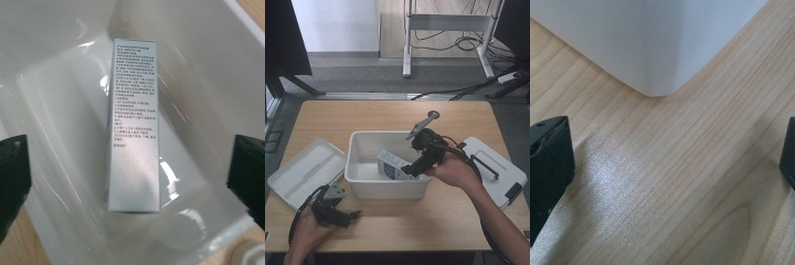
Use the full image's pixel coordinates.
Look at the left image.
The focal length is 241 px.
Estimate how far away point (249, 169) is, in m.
0.083
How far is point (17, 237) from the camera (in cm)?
23.6
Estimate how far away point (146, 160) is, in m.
0.159
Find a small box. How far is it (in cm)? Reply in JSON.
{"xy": [134, 124], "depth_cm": 16.7}
